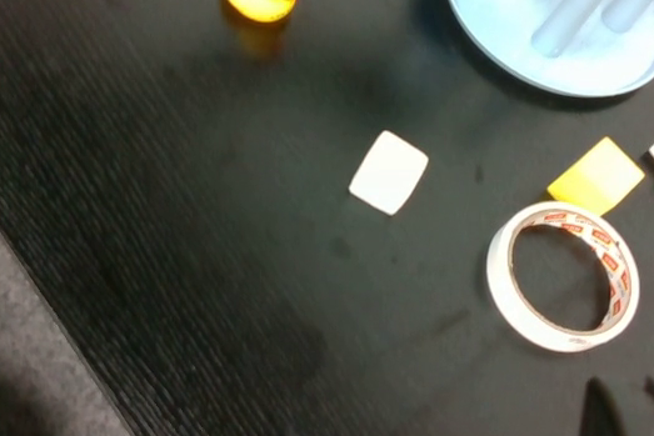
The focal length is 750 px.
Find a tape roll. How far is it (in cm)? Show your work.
Position in the image: (560, 275)
Edges: (508, 223), (619, 334)
Size in pixels = sqrt((619 - 508)^2 + (334 - 223)^2) = 157 px
Physical size ≈ 9.3 cm
Distance from the camera = focal length * physical size / size in pixels = 750 * 9.3 / 157 = 44.4 cm
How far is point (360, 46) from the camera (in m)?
0.519
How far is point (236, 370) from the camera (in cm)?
41.1
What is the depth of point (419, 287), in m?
0.458
